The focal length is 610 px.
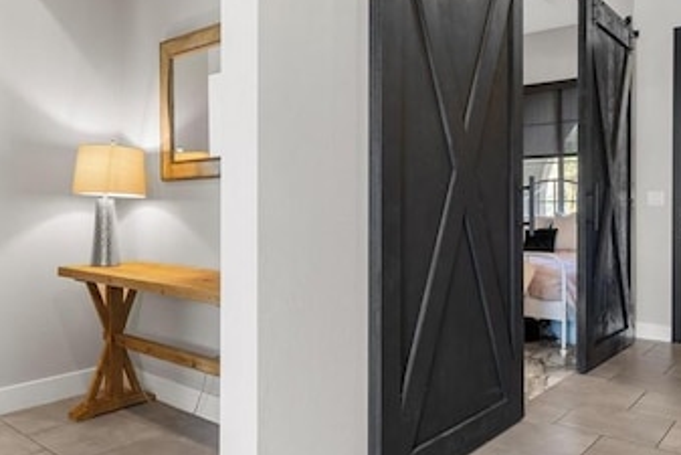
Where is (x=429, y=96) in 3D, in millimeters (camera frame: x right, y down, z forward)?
(336, -504, 2324)

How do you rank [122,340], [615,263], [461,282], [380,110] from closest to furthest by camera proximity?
1. [380,110]
2. [461,282]
3. [122,340]
4. [615,263]

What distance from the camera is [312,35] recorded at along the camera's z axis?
1.88m

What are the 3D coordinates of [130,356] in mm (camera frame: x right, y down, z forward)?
(-1226, 747, 3527)

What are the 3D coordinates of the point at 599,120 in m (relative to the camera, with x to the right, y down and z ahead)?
(1.72, -0.72, 4.12)

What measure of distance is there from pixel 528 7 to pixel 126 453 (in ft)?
12.5

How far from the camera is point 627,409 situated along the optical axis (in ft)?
10.6

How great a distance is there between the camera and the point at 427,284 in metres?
2.33

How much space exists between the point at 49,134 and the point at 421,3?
2.16 metres

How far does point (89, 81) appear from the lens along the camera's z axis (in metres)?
3.46

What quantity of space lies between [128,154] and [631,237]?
3.90 meters

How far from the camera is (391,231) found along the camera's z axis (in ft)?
6.95

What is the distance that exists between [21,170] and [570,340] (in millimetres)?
3974

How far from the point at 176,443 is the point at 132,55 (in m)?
2.20

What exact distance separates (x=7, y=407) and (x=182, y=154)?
157 centimetres

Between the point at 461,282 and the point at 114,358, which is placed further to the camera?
the point at 114,358

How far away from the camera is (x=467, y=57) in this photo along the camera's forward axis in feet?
8.46

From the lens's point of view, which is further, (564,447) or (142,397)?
(142,397)

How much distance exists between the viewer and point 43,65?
3229 mm

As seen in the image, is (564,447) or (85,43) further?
(85,43)

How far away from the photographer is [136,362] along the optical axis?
3496 mm

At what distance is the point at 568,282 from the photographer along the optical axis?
445 cm

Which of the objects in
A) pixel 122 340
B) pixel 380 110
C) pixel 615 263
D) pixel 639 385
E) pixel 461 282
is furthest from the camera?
pixel 615 263
